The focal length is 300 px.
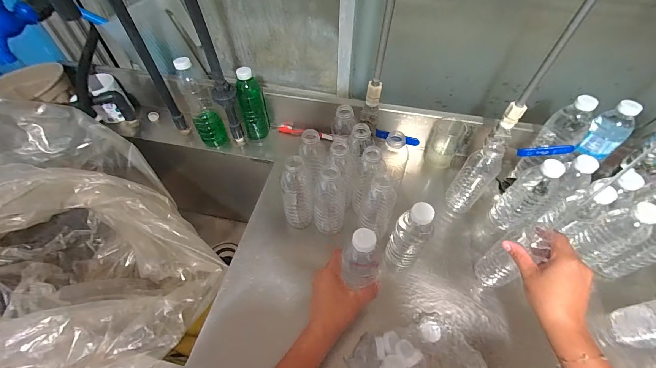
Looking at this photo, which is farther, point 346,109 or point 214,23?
point 214,23

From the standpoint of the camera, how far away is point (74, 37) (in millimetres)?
829

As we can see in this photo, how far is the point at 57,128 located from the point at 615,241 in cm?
108.7

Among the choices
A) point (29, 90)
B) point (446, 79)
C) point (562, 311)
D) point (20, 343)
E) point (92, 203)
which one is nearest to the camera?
point (562, 311)

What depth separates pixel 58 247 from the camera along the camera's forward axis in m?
0.63

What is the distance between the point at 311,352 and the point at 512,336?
0.34 meters

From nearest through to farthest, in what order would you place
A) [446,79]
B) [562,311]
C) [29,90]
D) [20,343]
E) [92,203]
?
[562,311] < [20,343] < [92,203] < [446,79] < [29,90]

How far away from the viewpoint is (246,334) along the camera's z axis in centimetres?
47.6

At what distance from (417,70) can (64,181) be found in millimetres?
753

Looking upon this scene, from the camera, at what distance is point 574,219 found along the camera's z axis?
0.50 metres

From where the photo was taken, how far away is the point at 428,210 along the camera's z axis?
41.5 centimetres

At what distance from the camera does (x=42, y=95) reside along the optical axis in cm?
68.3

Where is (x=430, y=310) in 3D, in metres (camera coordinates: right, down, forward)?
(0.174, 0.216, 0.502)

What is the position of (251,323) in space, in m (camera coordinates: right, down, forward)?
(-0.127, 0.230, 0.487)

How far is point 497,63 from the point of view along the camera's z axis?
62.4 cm

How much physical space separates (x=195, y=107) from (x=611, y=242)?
0.82 m

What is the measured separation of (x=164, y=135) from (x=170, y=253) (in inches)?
15.48

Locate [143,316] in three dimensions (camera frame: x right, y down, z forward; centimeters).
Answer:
(-31.2, 22.4, 50.0)

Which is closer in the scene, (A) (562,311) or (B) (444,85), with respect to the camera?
(A) (562,311)

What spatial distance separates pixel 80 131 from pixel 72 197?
0.19 metres

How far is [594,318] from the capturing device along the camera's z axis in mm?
500

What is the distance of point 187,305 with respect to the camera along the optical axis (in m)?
0.55

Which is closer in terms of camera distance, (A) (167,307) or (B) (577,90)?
(A) (167,307)
